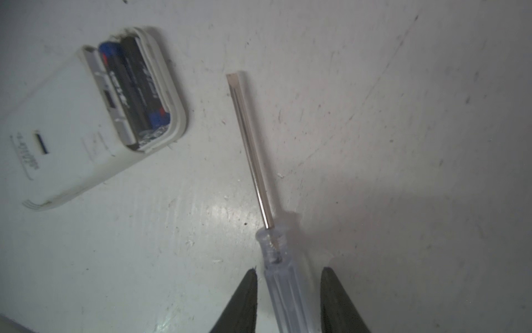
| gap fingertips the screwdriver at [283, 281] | 4 mm. |
